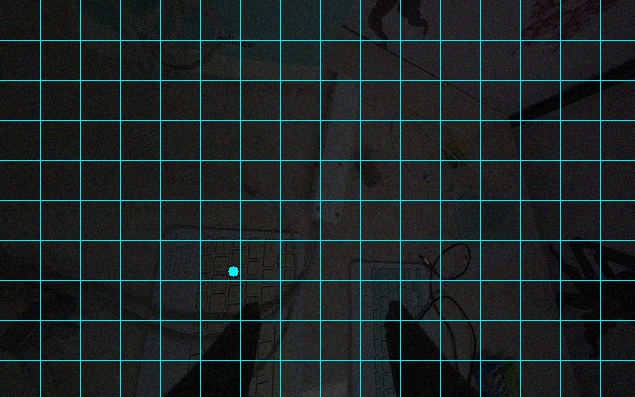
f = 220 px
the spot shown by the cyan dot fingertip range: 7 inches.
